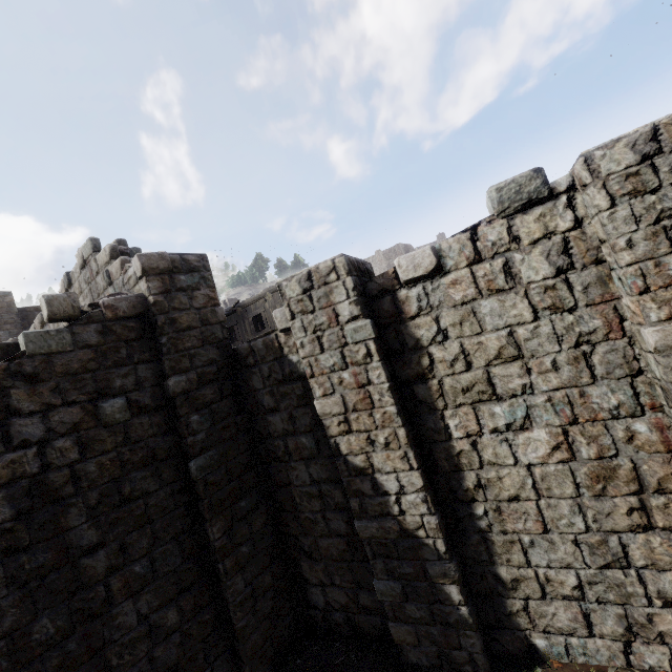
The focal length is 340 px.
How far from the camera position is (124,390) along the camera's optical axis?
17.8 feet

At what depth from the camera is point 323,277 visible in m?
5.15

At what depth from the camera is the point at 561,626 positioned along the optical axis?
4.61 meters

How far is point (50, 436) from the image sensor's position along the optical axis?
466 cm

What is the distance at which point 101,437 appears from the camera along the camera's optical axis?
16.6 ft

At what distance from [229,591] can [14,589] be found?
113 inches

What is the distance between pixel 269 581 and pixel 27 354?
17.8 ft

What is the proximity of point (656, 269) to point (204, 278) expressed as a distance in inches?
266

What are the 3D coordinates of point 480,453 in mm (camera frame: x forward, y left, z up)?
(4828, -2075, -1682)

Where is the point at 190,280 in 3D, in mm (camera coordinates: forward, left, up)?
(6406, 2773, 1051)

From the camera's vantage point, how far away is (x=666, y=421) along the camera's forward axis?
3.94 meters

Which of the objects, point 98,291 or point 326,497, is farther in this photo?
point 98,291

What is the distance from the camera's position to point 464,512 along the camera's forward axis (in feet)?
16.4

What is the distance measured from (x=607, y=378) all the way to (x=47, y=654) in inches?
303

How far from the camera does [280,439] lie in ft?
20.7

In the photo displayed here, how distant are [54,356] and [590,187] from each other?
7296mm

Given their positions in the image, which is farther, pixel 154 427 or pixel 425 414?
pixel 154 427

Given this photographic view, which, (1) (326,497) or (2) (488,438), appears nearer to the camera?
(2) (488,438)

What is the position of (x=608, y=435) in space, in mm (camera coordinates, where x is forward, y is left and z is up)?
(4180, -3389, -1234)

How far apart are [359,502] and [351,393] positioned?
5.73 ft

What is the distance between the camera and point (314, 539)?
20.3 ft
